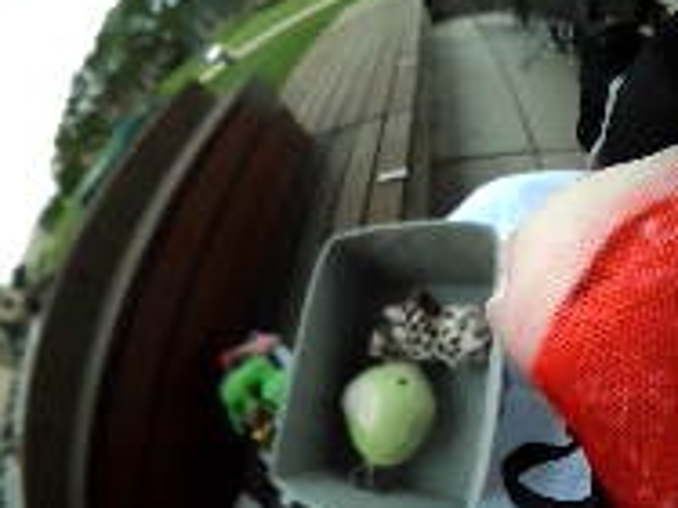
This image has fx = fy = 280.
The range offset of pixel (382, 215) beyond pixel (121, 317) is 35.9 cm.
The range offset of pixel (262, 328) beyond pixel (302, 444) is 71.7 cm.
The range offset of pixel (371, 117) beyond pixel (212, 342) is 54.1 cm.
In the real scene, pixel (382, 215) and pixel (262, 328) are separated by 62.9 cm, point to point.
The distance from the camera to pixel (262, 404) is 70.7 cm.
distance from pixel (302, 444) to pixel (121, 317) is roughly 74.8 cm
